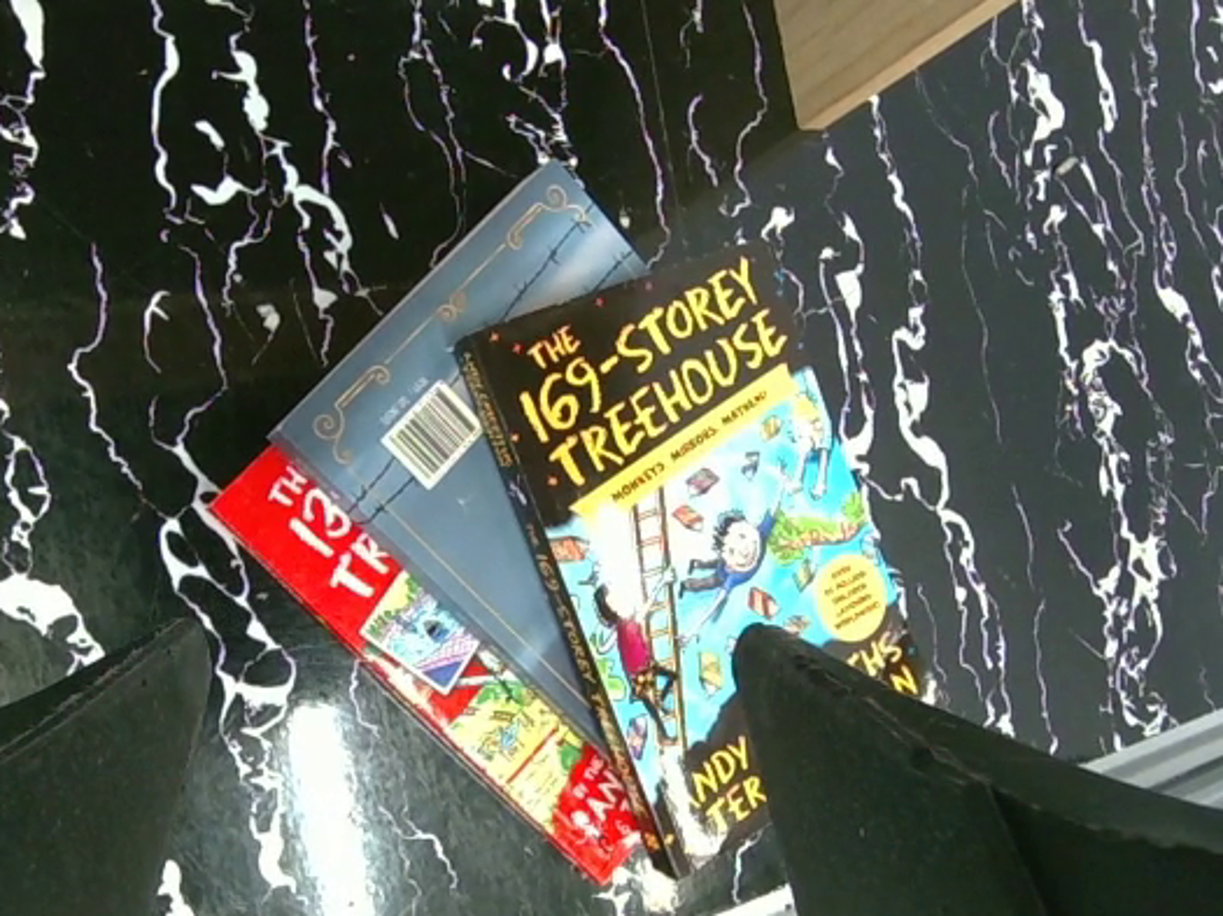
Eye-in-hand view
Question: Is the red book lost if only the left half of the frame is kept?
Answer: no

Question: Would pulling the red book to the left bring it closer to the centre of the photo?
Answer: no

